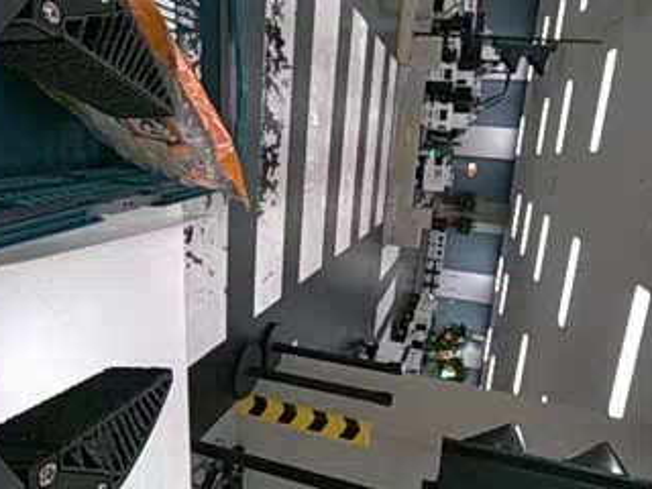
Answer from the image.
> Is the spot at pixel [282, 109] nearer to the point the photo was taken from than the spot at pixel [367, 92]? Reply YES or NO.
YES
> For this image, determine the depth of the spot at pixel [640, 310]. I need it in feet.
11.8 feet
> From the camera, how far is the spot at pixel [567, 221]? I need it in feet.
21.3 feet
> Give me the direct distance from the spot at pixel [272, 371] to the spot at pixel [282, 109]. I need it in feet.
5.1 feet
> Need to know if the spot at pixel [396, 229] is further from the camera than the spot at pixel [272, 371]. Reply YES or NO.
YES
> What distance separates the spot at pixel [418, 21] from the camera? I need it in feet.
20.2 feet
